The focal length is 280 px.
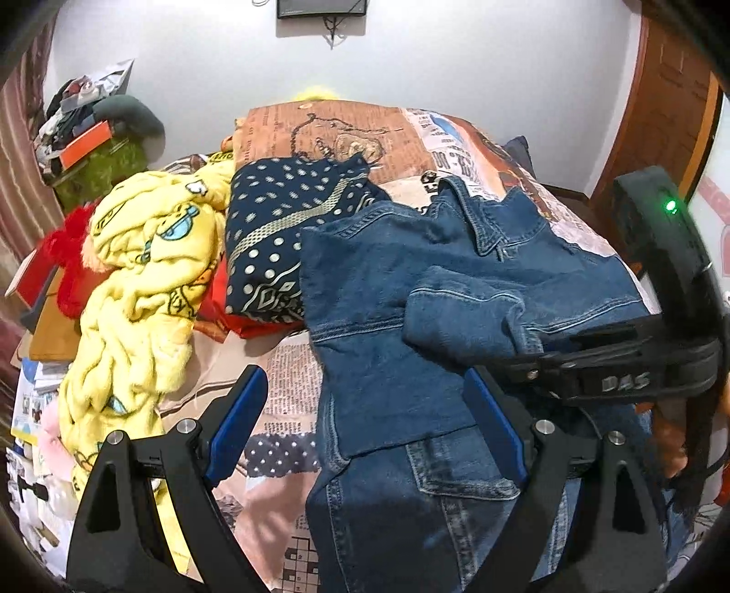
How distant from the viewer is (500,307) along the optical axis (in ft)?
0.63

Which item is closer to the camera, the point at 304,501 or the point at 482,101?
the point at 304,501

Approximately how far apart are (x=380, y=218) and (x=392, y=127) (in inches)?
19.05

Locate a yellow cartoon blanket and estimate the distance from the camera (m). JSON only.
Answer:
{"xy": [137, 292], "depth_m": 0.251}

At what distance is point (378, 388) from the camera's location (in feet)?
0.69

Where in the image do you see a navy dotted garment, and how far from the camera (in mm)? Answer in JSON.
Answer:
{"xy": [268, 236], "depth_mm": 255}

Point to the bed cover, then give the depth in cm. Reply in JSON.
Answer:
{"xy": [292, 379], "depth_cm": 25.2}

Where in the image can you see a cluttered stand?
[91,146]

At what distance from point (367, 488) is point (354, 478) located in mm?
12

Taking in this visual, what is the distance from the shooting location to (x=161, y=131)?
103.2 centimetres

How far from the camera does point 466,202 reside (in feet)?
1.05

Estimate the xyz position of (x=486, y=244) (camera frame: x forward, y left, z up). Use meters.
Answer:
(0.316, -0.146, 0.061)

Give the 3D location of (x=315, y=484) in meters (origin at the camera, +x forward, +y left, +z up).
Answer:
(0.181, 0.040, -0.149)

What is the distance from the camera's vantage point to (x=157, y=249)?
0.30m

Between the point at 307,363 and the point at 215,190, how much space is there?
348mm

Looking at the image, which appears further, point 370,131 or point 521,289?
point 370,131

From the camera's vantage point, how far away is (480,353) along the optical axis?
0.19 metres

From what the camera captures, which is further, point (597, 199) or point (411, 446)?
point (597, 199)

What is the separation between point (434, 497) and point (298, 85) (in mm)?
1520

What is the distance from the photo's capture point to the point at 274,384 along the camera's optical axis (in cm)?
24.2

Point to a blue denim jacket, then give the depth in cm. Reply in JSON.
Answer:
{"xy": [424, 292], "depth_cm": 23.4}

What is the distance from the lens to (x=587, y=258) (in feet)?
1.14
